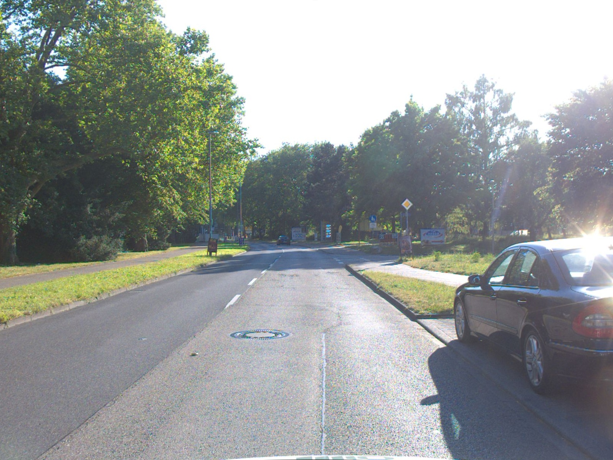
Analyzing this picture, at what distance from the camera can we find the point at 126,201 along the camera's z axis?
44.2 meters

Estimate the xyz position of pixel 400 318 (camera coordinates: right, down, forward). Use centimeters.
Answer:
(177, 159, 1160)

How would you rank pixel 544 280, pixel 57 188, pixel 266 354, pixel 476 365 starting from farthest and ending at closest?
1. pixel 57 188
2. pixel 266 354
3. pixel 476 365
4. pixel 544 280

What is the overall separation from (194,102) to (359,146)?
26.7m

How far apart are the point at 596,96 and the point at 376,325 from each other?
25880 mm

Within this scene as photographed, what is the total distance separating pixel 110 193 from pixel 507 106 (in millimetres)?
46539

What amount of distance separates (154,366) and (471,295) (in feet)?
14.0

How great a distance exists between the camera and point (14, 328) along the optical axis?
457 inches

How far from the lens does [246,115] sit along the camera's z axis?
5796 cm

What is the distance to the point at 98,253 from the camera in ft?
125

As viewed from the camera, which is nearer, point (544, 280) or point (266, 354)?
point (544, 280)

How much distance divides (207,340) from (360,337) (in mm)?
2328

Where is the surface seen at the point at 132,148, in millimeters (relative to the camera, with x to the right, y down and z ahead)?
(-8342, -3748, 29772)

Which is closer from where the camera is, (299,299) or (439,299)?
(439,299)

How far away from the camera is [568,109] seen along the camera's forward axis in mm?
31994

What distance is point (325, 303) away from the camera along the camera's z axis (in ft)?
46.2

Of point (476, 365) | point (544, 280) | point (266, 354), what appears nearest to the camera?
point (544, 280)

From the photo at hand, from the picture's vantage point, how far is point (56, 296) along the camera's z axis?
15.4m

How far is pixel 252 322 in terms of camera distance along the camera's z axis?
36.8 ft

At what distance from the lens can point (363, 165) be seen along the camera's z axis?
57.1m

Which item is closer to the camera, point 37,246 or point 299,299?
point 299,299

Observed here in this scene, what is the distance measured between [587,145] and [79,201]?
2865 cm

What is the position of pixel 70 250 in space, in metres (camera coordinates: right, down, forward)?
(-13.03, 1.07, 34.29)
